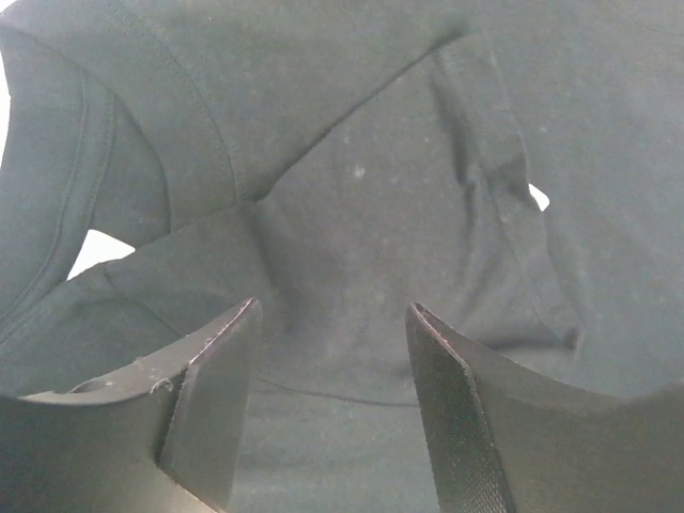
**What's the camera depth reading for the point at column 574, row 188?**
The point at column 574, row 188 sits about 0.215 metres away.

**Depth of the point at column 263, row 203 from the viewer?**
0.177 metres from the camera.

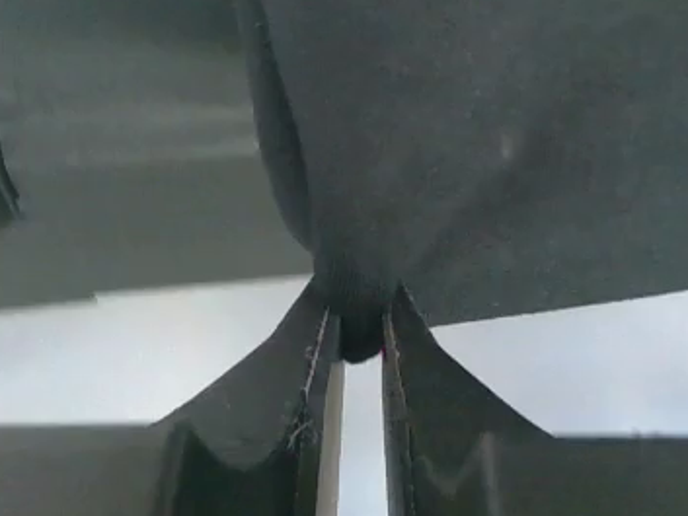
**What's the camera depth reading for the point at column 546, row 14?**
The point at column 546, row 14 sits about 0.183 metres away.

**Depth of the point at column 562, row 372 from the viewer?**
0.318 metres from the camera.

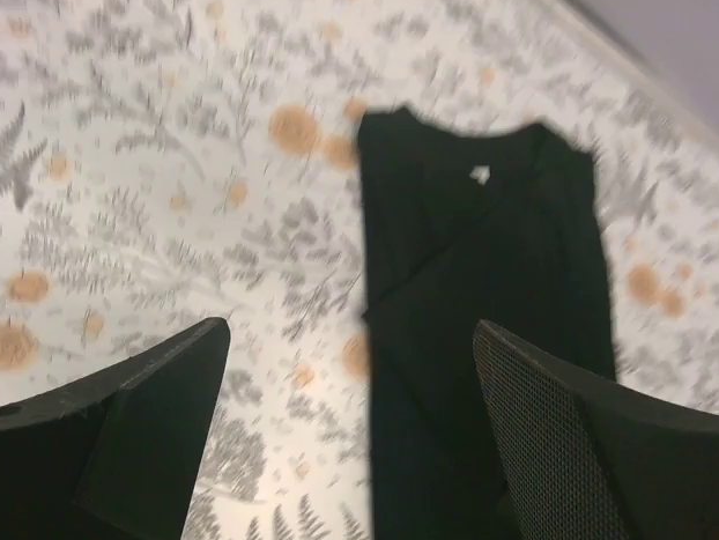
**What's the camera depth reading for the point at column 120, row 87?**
The point at column 120, row 87 sits about 0.312 metres away.

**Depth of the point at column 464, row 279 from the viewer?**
0.375 metres from the camera.

